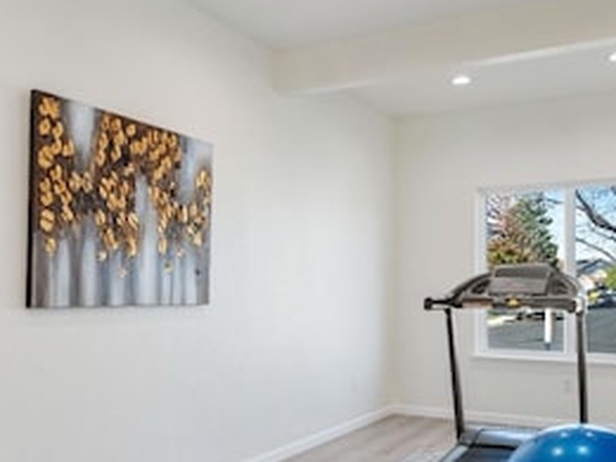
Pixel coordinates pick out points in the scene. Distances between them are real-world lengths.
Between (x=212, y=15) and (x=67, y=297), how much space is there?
6.56 ft

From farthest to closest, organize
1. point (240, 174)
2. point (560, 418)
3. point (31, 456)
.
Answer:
point (560, 418) > point (240, 174) > point (31, 456)

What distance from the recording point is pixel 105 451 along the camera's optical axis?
326 cm

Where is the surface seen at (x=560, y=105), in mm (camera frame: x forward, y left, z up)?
(5956, -2117, 1033)

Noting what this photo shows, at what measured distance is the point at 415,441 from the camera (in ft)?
17.0

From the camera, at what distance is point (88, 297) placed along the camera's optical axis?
3152 millimetres

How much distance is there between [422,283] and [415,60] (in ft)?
8.62

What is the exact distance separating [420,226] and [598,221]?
4.96 feet

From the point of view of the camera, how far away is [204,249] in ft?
12.9

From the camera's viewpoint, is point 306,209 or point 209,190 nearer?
point 209,190

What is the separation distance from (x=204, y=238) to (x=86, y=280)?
93cm

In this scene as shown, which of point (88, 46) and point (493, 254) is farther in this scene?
point (493, 254)

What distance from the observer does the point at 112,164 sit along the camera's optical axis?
131 inches

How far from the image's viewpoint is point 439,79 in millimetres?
5355

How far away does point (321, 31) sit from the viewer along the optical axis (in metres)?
4.45

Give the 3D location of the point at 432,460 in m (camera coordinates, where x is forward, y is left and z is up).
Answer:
(4.60, -0.85, -1.58)

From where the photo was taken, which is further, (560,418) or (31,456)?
(560,418)

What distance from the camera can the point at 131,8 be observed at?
3.60m

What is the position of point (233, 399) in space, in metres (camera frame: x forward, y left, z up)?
(4.20, 0.47, -1.05)

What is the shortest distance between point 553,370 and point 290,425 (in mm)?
2457

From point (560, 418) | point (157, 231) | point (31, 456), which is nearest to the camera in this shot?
point (31, 456)

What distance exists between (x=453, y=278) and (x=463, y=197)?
2.40 ft

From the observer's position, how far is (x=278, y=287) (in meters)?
4.70
